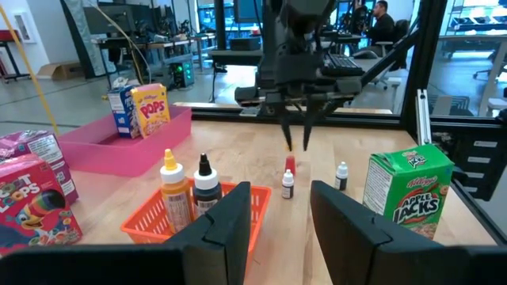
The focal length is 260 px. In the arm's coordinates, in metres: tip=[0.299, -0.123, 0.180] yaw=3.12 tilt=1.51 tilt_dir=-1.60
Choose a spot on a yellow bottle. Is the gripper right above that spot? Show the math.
Yellow bottle: pixel (172, 190)
Where the gripper would land: below the picture
Offset right in the picture ≈ -0.109 m
Offset up in the picture ≈ 0.171 m
Picture right, in the arm's axes = (cos(yaw), sin(yaw)) = (cos(3.12), sin(3.12)) = (-1.000, 0.022)
Picture up, in the arm's axes = (-sin(yaw), cos(yaw)) = (-0.022, -1.000)
Move = offset right · picture right + offset up · picture up = -0.109 · (-1.000, 0.022) + 0.171 · (-0.022, -1.000) = (0.105, -0.173) m
Goal = tip + move = (0.299, -0.123) + (0.105, -0.173) = (0.404, -0.296) m
Length of the move = √(0.105² + (-0.173)²) = 0.202 m
Lined up (within 0.02 m)? 0.202 ≥ 0.02, so no
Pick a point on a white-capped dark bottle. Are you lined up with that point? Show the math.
White-capped dark bottle: pixel (288, 188)
Where the gripper would land: below the picture
Offset right in the picture ≈ 0.046 m
Offset up in the picture ≈ 0.251 m
Picture right, in the arm's axes = (cos(yaw), sin(yaw)) = (cos(3.12), sin(3.12)) = (-1.000, 0.022)
Picture up, in the arm's axes = (-sin(yaw), cos(yaw)) = (-0.022, -1.000)
Move = offset right · picture right + offset up · picture up = 0.046 · (-1.000, 0.022) + 0.251 · (-0.022, -1.000) = (-0.052, -0.250) m
Goal = tip + move = (0.299, -0.123) + (-0.052, -0.250) = (0.247, -0.373) m
Length of the move = √((-0.052)² + (-0.250)²) = 0.255 m
Lined up (within 0.02 m)? 0.255 ≥ 0.02, so no
